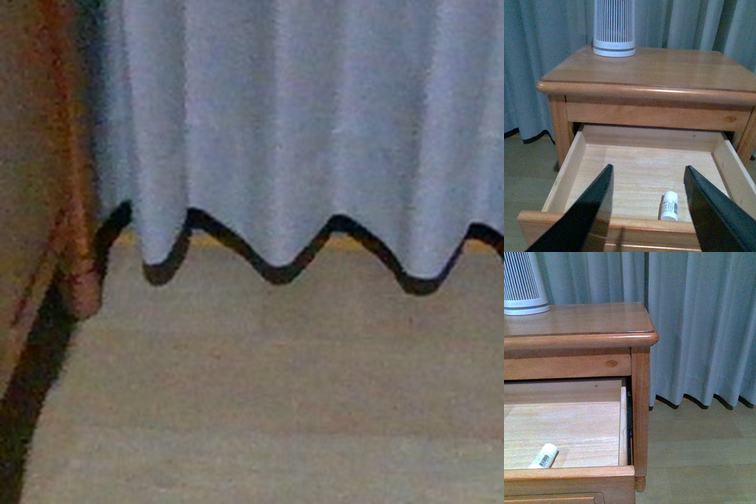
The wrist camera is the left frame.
how far behind the point at 475,497, depth-wise, is the point at 270,248? 207 millimeters.
If you stretched a string from the point at 295,91 straight to the point at 397,193, how long would it be? 157 millimeters.
Along the viewing direction, how far away is the point at 295,91? 904 millimeters.
Could you tell me how far apart the point at 430,258 and the point at 270,43 really are? 275 millimeters.
depth from camera for the point at 155,258 1028 millimeters.
Need depth of the point at 430,258 from the camera. 995 millimeters.
Where along the depth axis is the point at 397,193, counting from the camera? 981 millimeters.
